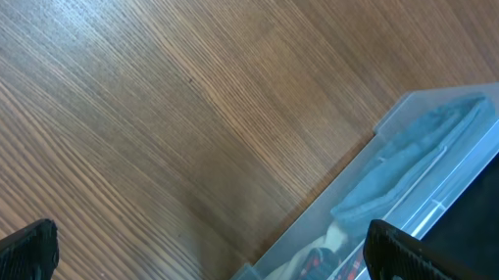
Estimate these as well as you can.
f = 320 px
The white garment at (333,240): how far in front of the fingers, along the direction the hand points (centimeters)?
14 centimeters
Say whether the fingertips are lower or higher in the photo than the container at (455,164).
Lower
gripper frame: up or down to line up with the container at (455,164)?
Down
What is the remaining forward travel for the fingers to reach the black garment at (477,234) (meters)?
0.12 meters
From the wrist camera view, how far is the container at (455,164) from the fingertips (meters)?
0.22 meters
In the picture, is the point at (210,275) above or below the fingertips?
Below
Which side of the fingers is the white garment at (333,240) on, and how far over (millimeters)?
Right by 106 millimeters
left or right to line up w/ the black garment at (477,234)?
Right
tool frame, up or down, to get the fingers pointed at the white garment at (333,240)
Down
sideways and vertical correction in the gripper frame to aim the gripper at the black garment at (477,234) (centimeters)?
Right by 22 centimeters and down by 12 centimeters
